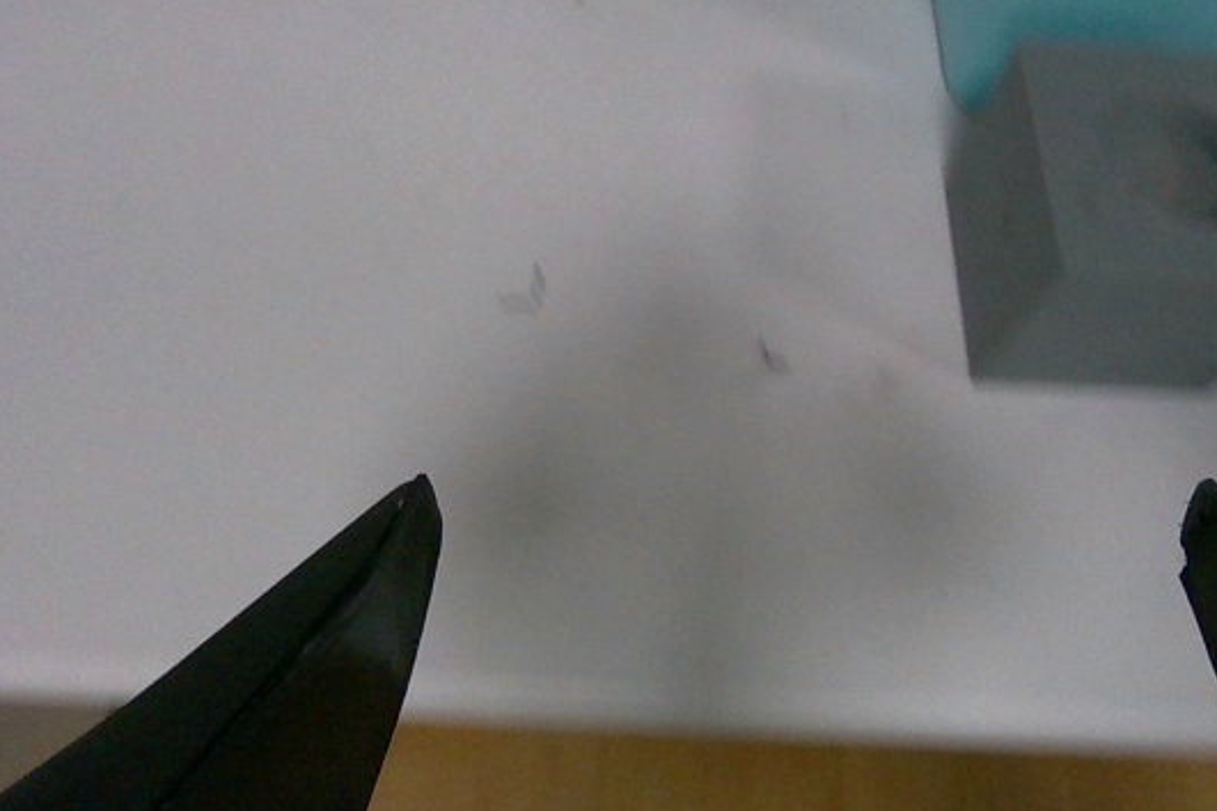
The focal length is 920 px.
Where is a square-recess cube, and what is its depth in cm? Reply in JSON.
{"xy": [1147, 232], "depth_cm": 26.5}
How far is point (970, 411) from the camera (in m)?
0.32
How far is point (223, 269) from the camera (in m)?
0.32
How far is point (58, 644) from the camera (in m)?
0.26
